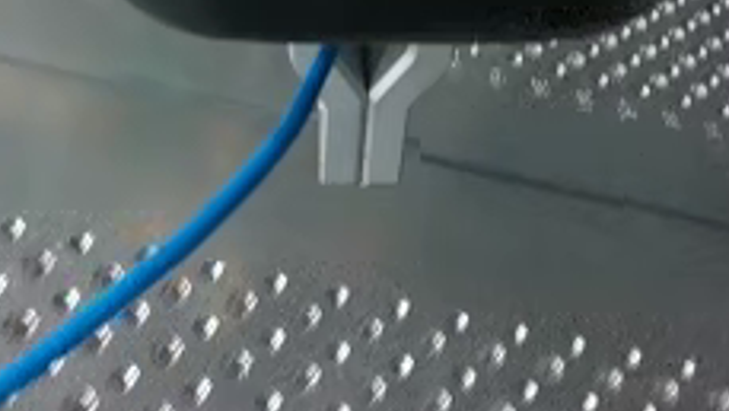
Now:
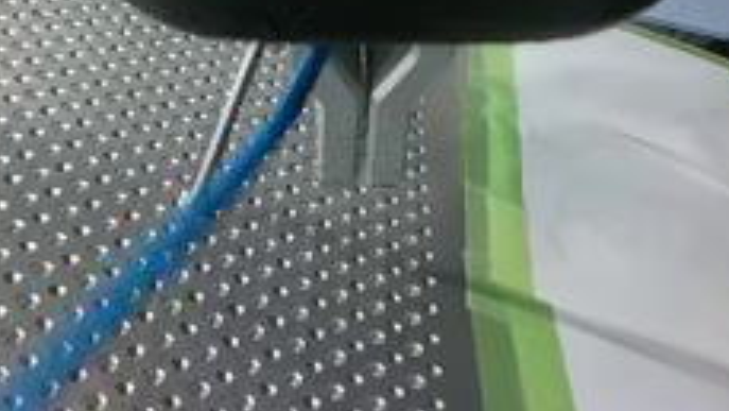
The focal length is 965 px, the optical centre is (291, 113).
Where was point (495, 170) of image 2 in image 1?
out of view
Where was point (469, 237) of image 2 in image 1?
out of view
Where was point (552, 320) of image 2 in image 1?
out of view
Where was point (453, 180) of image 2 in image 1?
out of view
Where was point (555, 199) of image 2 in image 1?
out of view
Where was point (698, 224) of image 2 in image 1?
out of view
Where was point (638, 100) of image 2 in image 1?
out of view
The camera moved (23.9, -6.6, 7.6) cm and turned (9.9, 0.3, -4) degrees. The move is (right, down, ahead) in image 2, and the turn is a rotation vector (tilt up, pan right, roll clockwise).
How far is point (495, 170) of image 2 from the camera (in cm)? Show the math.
Match in image 1: out of view, so can't triangulate
Depth by eye ≈ 62.3 cm
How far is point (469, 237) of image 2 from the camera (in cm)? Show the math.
Match in image 1: out of view, so can't triangulate
Depth by eye ≈ 55.8 cm
